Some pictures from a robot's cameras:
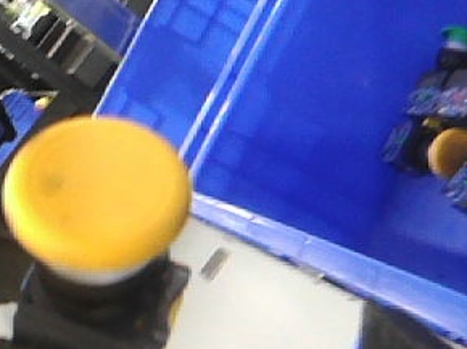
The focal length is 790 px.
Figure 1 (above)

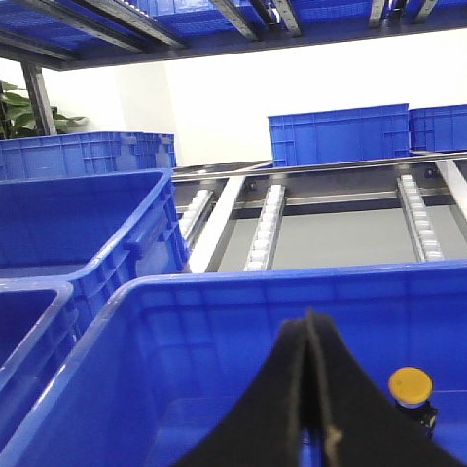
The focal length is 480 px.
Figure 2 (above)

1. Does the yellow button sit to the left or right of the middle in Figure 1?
Left.
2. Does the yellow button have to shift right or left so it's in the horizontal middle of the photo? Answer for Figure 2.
Left.
